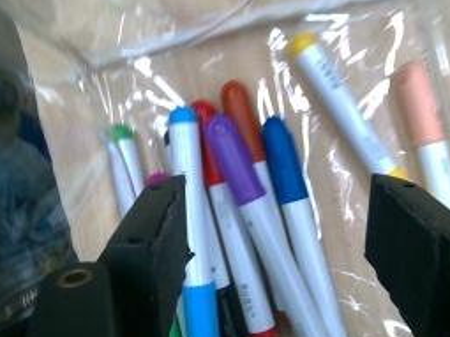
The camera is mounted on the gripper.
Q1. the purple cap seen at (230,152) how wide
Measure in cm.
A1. About 1.7 cm.

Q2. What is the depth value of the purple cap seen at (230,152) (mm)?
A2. About 196 mm.

